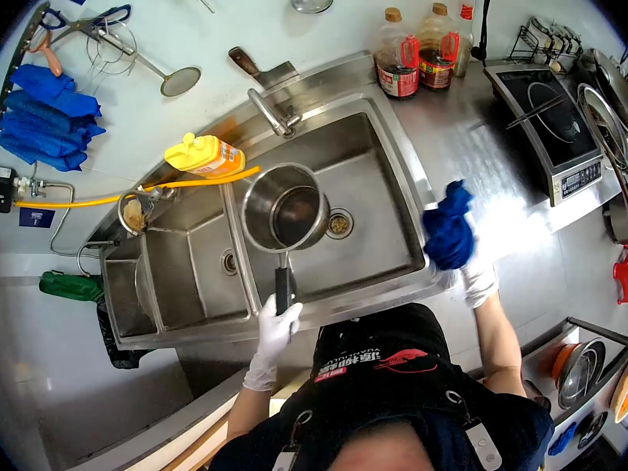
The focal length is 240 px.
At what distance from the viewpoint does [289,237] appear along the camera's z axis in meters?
0.57

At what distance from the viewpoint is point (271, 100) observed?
1.896 ft

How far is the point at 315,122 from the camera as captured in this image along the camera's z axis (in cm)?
66.6

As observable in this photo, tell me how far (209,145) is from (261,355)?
0.48m

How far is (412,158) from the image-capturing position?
1.819ft

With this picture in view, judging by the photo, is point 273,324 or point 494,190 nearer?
point 273,324

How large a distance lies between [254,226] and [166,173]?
18.53 inches

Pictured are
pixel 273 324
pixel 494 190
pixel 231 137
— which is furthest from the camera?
pixel 231 137

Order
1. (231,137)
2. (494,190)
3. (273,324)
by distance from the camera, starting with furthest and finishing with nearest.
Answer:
1. (231,137)
2. (494,190)
3. (273,324)

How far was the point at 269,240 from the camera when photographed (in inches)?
22.33

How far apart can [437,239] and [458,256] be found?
50mm

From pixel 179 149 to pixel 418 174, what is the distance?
578 mm

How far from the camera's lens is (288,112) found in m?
0.60

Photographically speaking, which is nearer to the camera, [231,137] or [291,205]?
[291,205]

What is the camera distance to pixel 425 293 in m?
0.51

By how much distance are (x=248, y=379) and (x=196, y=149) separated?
52.6 cm

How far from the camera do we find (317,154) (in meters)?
0.83

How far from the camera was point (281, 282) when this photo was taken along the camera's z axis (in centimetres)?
45.6

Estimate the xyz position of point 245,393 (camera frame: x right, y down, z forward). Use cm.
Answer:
(-12.4, 28.2, 35.3)

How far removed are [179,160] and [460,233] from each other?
2.140 ft

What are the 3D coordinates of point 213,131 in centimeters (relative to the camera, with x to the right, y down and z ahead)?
(-30.1, -31.7, 63.4)

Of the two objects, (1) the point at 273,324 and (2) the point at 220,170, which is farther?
(2) the point at 220,170

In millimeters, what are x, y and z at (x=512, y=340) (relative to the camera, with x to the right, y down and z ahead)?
(348, 177, 282)
